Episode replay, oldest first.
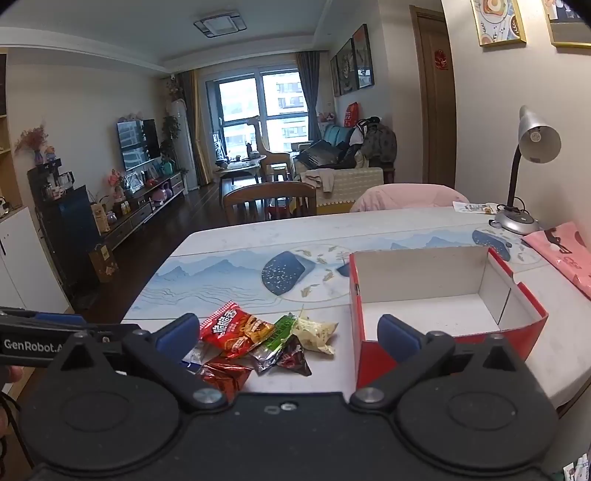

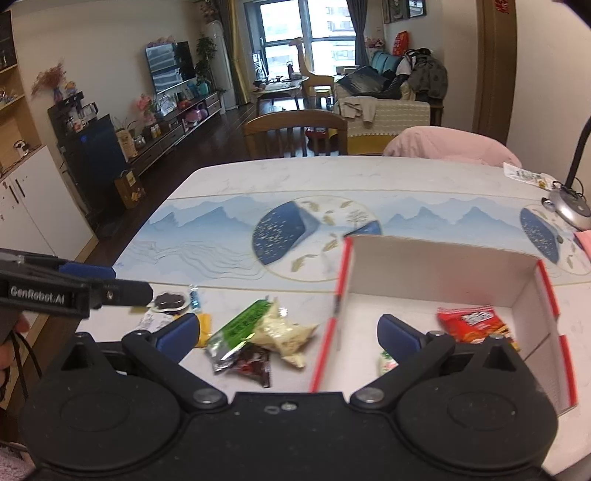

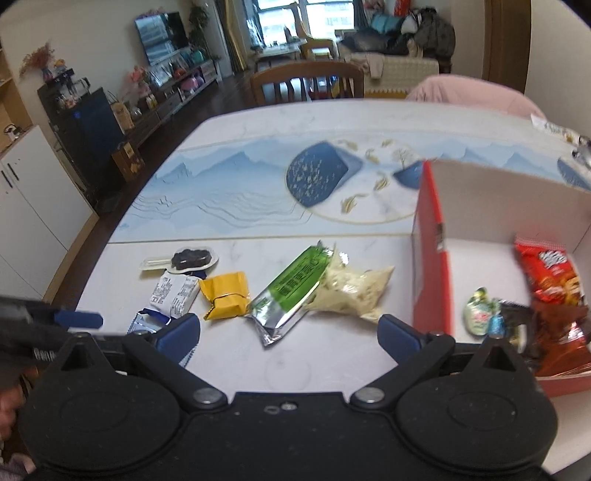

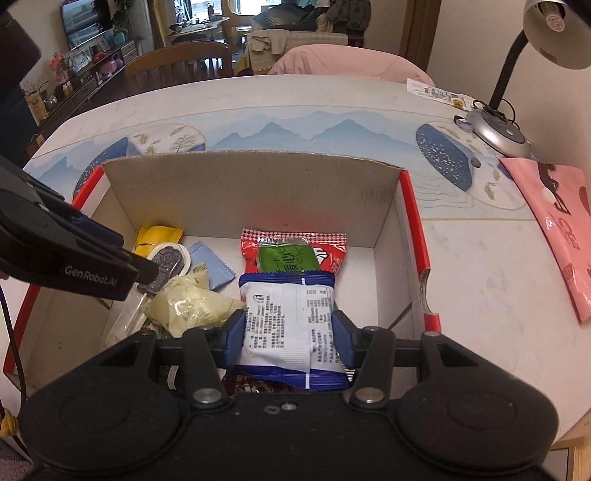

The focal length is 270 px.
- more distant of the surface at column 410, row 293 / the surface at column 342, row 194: the surface at column 342, row 194
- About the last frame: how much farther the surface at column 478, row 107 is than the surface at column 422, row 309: 346 mm
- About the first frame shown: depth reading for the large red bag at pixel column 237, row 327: 413 mm
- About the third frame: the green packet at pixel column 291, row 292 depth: 274 mm
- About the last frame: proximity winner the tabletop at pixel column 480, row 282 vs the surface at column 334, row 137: the tabletop at pixel column 480, row 282
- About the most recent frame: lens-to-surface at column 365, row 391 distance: 57 mm
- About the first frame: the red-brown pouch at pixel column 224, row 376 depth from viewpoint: 335 mm
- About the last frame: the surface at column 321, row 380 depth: 126 mm
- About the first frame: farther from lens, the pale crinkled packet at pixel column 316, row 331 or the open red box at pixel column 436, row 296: the open red box
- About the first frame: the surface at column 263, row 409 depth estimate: 53 mm
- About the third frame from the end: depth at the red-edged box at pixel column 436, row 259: 316 mm
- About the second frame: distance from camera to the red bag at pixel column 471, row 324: 288 mm
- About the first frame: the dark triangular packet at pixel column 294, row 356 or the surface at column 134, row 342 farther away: the dark triangular packet at pixel column 294, row 356
